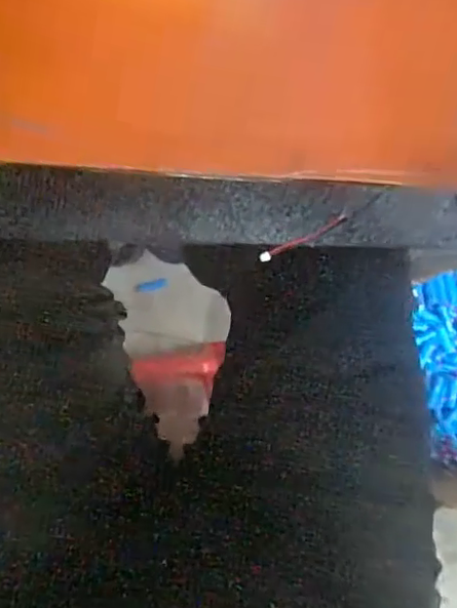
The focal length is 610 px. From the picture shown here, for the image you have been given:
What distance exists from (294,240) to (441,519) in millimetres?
1000

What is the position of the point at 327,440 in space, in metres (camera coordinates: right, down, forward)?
(0.084, 0.118, 0.520)

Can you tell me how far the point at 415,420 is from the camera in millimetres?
505

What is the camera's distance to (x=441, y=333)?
0.90 meters

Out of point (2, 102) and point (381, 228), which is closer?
point (2, 102)

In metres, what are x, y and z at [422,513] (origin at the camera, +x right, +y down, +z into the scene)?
(0.156, 0.169, 0.488)

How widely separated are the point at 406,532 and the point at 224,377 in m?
0.20

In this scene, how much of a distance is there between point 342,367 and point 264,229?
21.1cm

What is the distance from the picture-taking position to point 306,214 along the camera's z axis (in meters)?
0.36

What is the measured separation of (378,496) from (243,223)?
27.0cm

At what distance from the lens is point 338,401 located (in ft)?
1.72

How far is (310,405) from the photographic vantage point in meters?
0.53

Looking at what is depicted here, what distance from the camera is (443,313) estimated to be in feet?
2.94

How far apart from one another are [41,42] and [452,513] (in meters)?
1.16

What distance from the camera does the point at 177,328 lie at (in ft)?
3.46

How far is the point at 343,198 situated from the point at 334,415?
230 millimetres

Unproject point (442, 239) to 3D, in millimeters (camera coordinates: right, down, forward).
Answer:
(131, -39, 376)

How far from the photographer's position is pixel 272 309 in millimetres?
541

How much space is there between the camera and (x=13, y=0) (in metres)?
0.26
